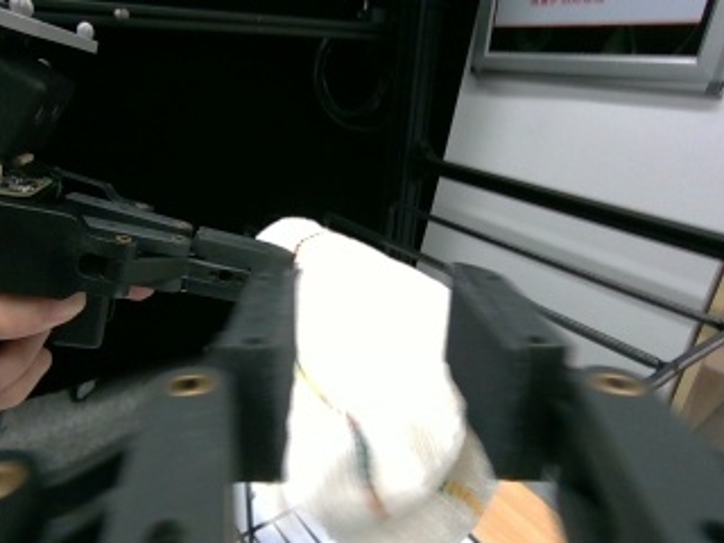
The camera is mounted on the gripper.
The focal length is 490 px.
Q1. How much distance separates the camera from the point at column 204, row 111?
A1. 1.14 meters

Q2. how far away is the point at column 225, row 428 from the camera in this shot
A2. 0.06 meters

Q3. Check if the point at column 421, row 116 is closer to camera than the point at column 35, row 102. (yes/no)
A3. no

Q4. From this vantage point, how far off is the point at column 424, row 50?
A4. 1.23 meters

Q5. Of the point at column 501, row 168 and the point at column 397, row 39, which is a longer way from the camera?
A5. the point at column 501, row 168

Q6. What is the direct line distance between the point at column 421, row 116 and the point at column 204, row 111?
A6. 0.55 meters

